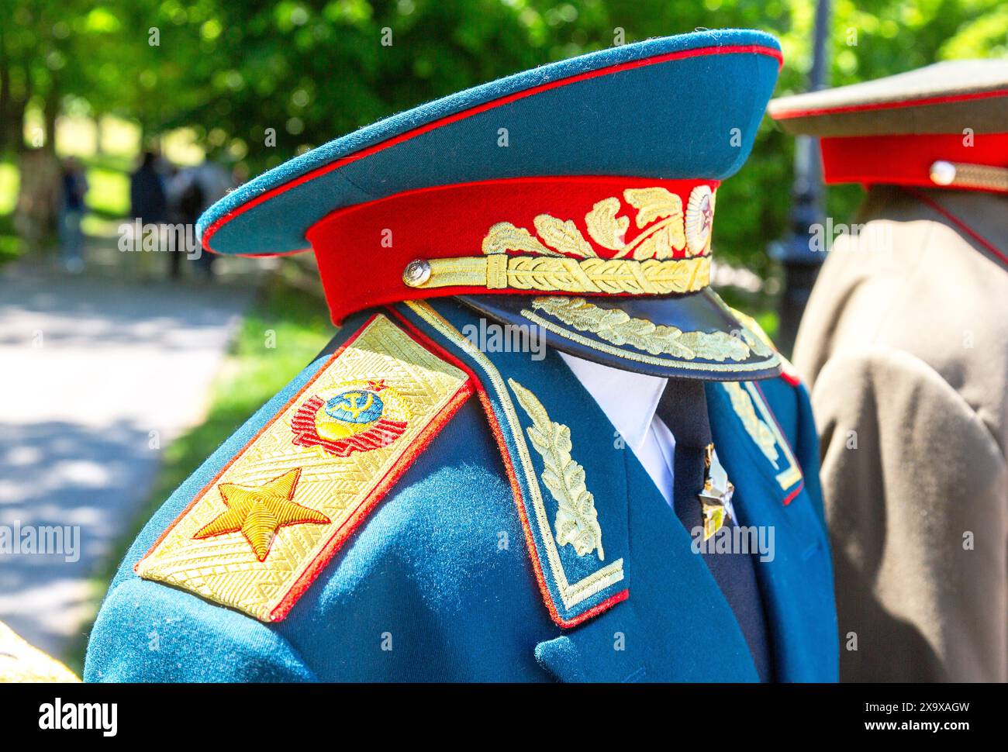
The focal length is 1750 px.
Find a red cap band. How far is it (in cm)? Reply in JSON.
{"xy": [518, 231], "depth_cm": 86.3}
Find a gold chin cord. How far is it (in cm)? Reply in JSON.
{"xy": [563, 274], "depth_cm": 86.7}
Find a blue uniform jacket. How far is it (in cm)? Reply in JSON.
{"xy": [508, 557], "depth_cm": 83.1}
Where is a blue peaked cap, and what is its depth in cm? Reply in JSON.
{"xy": [543, 130], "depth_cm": 83.9}
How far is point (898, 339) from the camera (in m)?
1.136
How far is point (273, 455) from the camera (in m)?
0.852
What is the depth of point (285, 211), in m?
0.890
